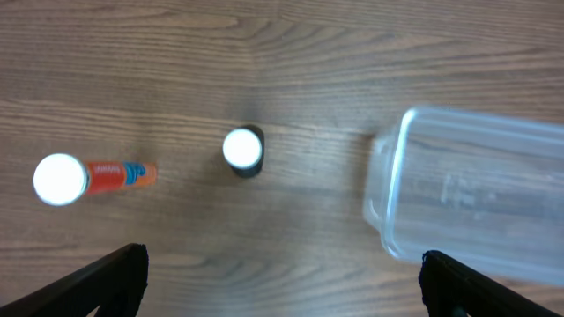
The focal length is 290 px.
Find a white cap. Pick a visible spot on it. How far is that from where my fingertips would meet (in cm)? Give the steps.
Where the fingertips would meet: pixel (280, 260), depth ≈ 9.5 cm
White cap: pixel (62, 175), depth ≈ 19.7 cm
Forward = object depth − fingertip depth = 19.7 − 9.5 = 10.2 cm
Right of the fingertips ≈ -15.3 cm
Down from the fingertips ≈ -2.2 cm
Distance = √(forward² + right² + down²) = √(10.2² + (-15.3)² + (-2.2)²) = 18.5 cm
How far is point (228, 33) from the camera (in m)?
0.335
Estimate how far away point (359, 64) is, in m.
0.338
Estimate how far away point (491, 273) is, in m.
0.337
